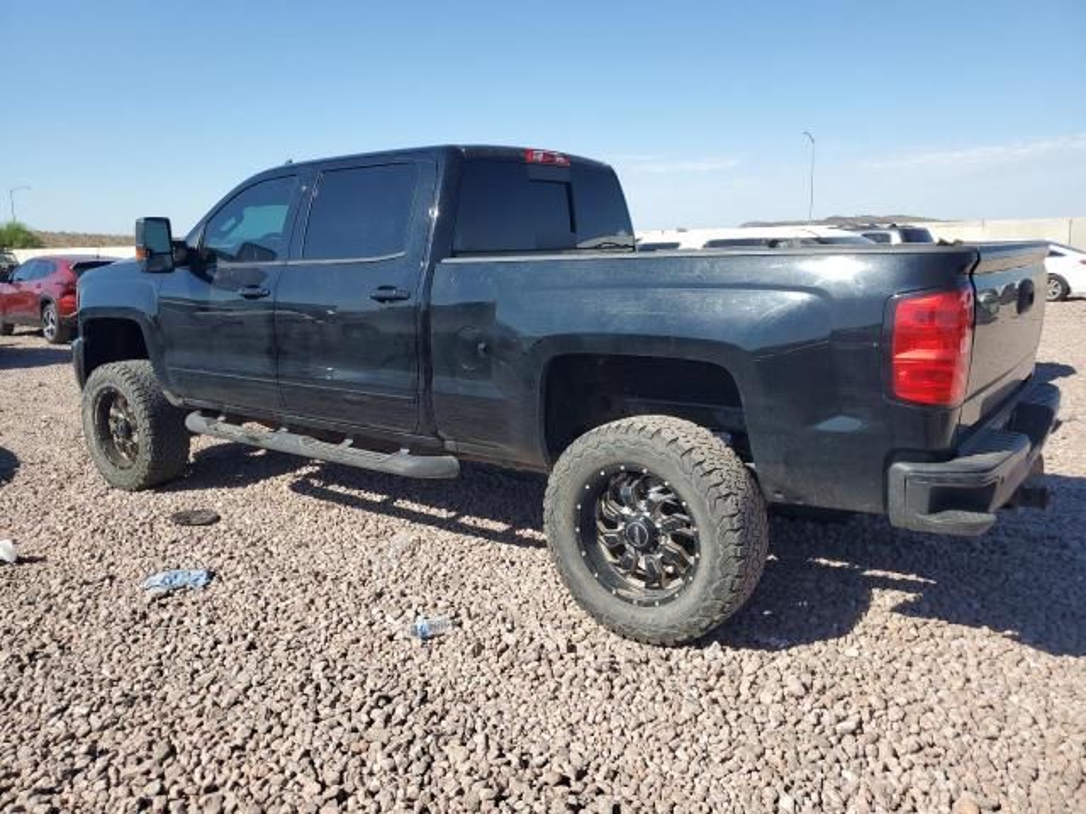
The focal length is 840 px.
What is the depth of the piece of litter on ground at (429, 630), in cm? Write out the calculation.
Edges: (410, 629), (452, 627)
True span ~ 17.4 cm
Apparent span = sqrt((452 - 410)**2 + (629 - 627)**2) = 42 px
Depth = focal length * true span / apparent span = 840 * 17.4 / 42 = 348.0 cm
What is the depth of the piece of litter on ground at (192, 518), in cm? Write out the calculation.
Edges: (170, 517), (220, 517)
True span ~ 29.0 cm
Apparent span = 220 - 170 = 50 px
Depth = focal length * true span / apparent span = 840 * 29.0 / 50 = 487.2 cm
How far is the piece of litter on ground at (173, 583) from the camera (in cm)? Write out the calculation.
Edges: (142, 586), (213, 574)
True span ~ 33.8 cm
Apparent span = sqrt((213 - 142)**2 + (586 - 574)**2) = 72 px
Depth = focal length * true span / apparent span = 840 * 33.8 / 72 = 394.3 cm
